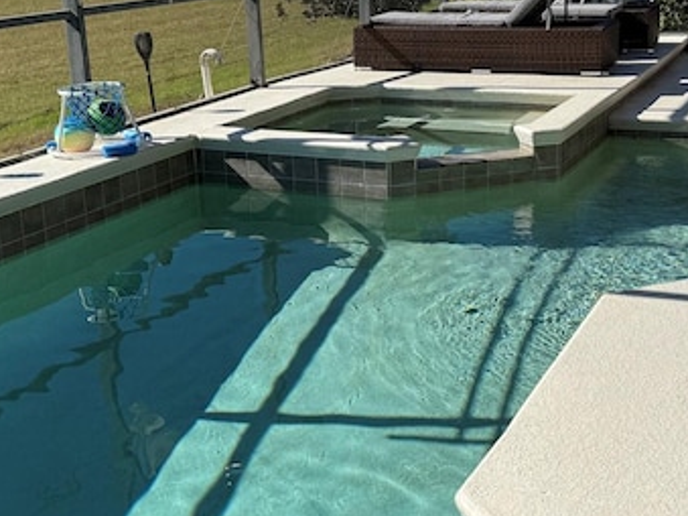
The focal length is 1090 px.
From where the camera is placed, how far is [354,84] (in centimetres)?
934

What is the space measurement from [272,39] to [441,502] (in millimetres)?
11603

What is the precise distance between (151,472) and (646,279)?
8.60 ft

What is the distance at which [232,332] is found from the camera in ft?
15.9

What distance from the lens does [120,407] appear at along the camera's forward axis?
165 inches

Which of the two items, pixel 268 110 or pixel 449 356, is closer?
pixel 449 356

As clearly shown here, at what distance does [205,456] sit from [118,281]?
6.96ft

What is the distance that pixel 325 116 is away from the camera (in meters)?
8.76

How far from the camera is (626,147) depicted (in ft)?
25.5

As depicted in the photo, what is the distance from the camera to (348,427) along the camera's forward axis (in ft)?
12.6

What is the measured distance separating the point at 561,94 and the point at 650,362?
5211 millimetres

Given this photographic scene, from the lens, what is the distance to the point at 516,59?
9487 millimetres

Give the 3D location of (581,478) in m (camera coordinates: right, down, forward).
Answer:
(0.63, 0.58, 2.86)

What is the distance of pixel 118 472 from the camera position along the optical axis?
3.68 m

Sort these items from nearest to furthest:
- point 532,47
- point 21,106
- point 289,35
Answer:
1. point 532,47
2. point 21,106
3. point 289,35

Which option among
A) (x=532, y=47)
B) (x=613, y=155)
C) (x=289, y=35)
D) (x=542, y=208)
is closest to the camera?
(x=542, y=208)

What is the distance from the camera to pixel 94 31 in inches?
669

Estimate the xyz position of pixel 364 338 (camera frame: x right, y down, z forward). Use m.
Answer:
(0.09, 0.34, 4.61)

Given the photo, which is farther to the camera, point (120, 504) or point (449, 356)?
point (449, 356)

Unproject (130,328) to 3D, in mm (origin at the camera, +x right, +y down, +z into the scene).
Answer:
(-955, 313, 5001)

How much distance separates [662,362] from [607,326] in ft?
1.20

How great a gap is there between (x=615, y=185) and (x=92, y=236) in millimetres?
3218

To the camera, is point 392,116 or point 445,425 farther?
point 392,116
